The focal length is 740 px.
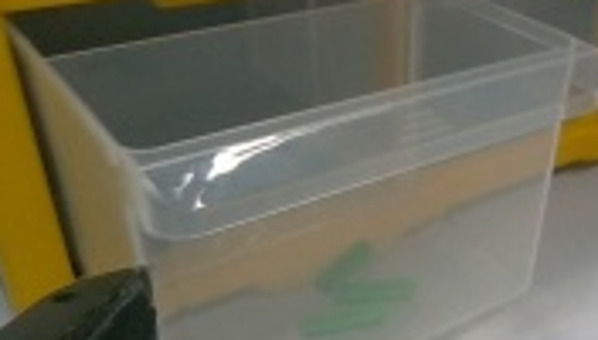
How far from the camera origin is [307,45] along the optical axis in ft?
0.741

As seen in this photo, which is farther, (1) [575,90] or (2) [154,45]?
(2) [154,45]

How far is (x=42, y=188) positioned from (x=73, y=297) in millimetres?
126

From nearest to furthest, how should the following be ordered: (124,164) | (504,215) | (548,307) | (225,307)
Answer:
(124,164)
(225,307)
(504,215)
(548,307)

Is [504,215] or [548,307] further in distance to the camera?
[548,307]

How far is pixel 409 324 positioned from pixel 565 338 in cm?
6.6

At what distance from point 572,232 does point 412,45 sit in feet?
0.360

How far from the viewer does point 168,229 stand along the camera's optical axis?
0.450 feet

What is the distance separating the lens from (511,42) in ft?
0.664

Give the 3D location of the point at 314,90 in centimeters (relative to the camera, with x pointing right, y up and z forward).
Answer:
(0.6, 2.4, 23.4)

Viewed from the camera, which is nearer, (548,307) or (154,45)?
(154,45)

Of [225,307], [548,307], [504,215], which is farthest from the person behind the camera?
[548,307]

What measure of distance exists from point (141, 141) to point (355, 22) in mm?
72

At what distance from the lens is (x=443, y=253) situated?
0.194 meters

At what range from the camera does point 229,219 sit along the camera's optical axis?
0.464ft

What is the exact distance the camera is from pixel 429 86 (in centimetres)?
15.9

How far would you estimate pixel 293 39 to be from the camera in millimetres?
223

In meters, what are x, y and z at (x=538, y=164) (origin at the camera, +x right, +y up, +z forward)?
(0.065, 0.002, 0.193)

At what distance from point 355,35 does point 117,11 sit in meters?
0.068

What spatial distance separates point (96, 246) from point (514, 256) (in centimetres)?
11.5

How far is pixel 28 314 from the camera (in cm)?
8.3

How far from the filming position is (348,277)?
18.4cm

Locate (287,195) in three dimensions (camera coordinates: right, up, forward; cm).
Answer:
(-0.2, -0.5, 14.5)
